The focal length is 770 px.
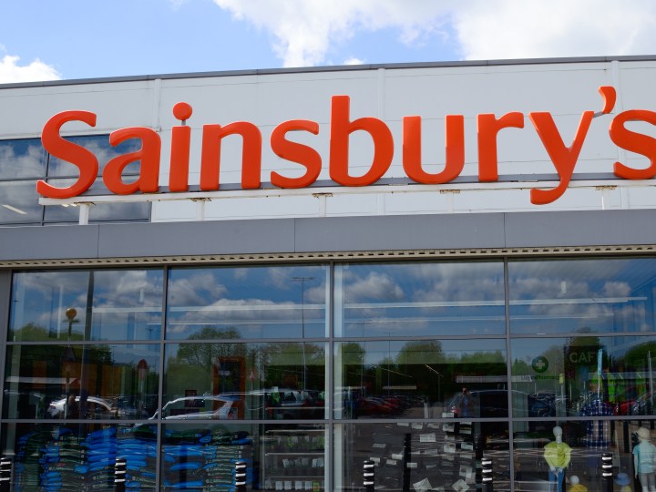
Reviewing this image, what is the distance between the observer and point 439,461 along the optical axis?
10794mm

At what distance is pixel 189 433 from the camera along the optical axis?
11.2 metres

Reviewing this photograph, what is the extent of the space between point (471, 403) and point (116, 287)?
5.53 metres

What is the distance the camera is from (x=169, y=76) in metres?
16.3

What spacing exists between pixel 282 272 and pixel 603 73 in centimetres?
829

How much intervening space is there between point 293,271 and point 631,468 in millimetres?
5475

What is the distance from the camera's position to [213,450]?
1115cm

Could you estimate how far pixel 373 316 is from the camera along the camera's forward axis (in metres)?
11.1

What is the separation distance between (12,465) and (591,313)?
8.70m

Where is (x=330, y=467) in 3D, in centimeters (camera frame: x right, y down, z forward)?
(3, 310, 1083)

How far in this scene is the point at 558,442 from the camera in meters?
10.6

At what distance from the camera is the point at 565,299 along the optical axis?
10938 millimetres

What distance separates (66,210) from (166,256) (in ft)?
21.0

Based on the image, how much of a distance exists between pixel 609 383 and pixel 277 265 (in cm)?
501

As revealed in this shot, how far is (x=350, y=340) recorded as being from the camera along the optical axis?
11.1 meters

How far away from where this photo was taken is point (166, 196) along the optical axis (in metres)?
11.5

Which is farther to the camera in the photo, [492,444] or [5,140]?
[5,140]

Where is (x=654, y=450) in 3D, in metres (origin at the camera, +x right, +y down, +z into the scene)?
(4.48, 2.81, 10.46)

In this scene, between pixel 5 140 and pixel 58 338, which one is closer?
pixel 58 338

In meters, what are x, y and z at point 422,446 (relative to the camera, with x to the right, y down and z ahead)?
(1.32, 2.82, 10.82)
